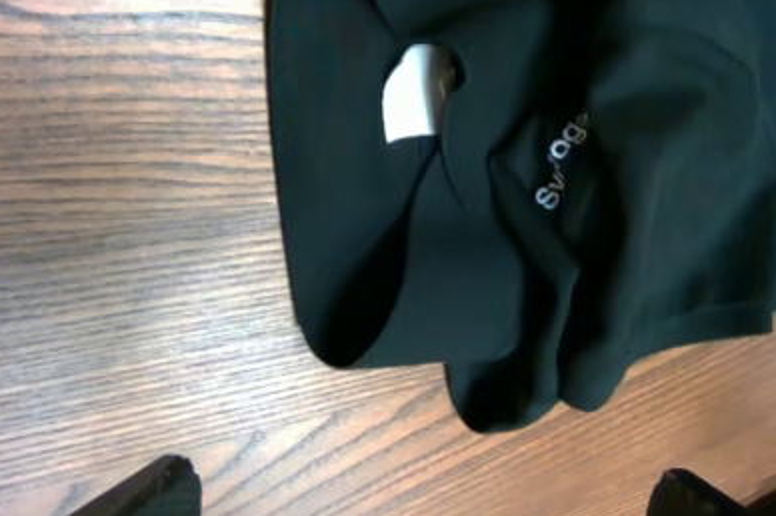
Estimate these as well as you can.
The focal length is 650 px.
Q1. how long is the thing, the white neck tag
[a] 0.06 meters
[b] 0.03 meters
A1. b

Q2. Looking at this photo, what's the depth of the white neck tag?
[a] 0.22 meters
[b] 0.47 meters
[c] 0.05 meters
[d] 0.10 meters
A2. a

